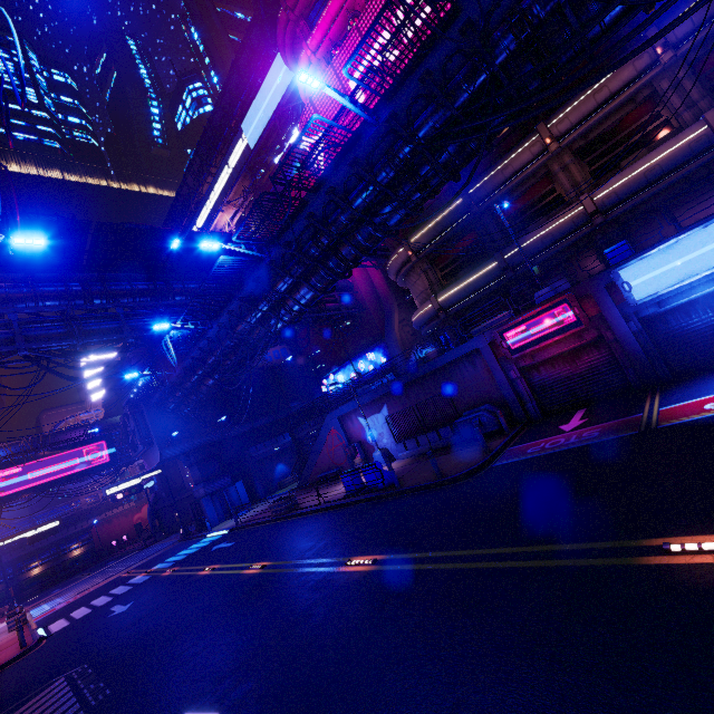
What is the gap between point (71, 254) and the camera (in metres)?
21.1

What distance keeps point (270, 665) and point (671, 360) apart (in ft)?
54.9

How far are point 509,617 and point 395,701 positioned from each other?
1966 mm

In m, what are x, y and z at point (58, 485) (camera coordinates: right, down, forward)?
(-35.42, 15.29, 42.38)

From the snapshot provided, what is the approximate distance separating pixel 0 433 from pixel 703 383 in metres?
110

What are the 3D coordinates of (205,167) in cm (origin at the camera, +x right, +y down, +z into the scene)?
(-2263, -2831, 5344)

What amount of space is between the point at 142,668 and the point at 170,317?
2029 centimetres

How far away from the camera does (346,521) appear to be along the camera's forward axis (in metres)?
14.6

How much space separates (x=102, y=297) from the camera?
22.8 metres

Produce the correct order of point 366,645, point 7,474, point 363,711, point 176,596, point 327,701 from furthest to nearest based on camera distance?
point 7,474, point 176,596, point 366,645, point 327,701, point 363,711

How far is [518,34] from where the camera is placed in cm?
1007

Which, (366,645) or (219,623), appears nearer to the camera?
(366,645)

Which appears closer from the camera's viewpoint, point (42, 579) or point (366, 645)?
point (366, 645)

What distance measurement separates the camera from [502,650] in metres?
4.75

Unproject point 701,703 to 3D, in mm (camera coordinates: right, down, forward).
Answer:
(3096, 3116, 3211)

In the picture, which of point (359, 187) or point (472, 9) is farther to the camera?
point (359, 187)

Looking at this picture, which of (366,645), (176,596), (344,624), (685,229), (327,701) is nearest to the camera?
(327,701)

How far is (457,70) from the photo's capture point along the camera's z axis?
37.9 ft

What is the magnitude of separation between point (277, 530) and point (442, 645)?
1556cm

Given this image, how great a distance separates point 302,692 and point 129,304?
79.4ft

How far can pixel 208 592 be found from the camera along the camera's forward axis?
13.4 metres

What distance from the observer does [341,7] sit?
2644 cm

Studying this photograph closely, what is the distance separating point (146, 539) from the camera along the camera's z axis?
53656 millimetres
